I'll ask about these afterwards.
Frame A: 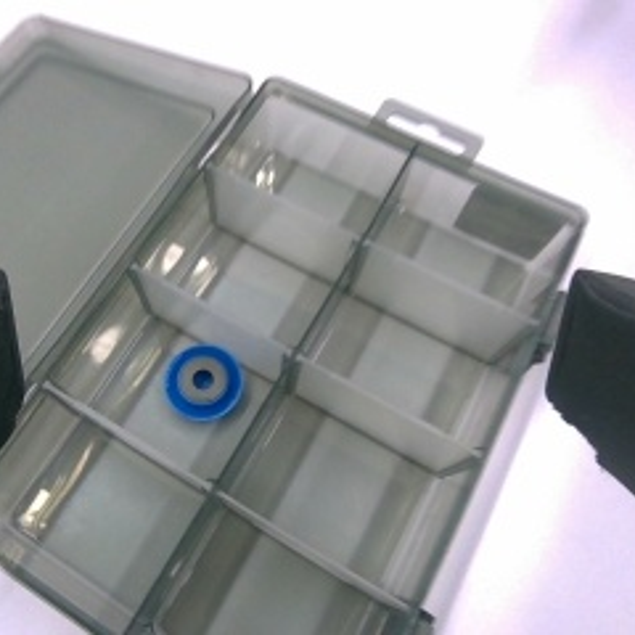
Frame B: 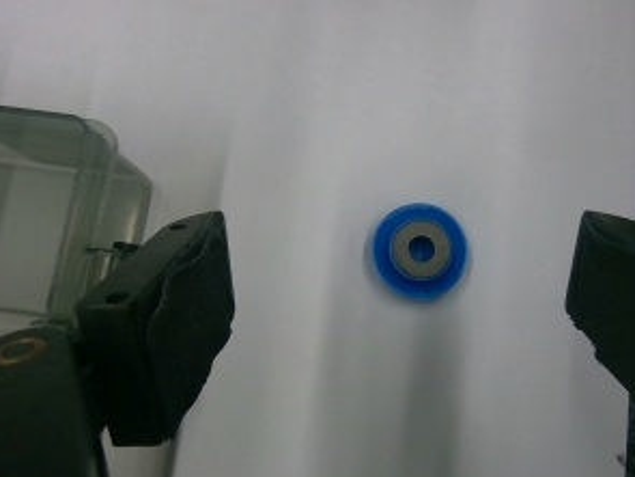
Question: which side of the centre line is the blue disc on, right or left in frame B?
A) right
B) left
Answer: A) right

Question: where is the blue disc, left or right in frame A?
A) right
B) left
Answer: B) left

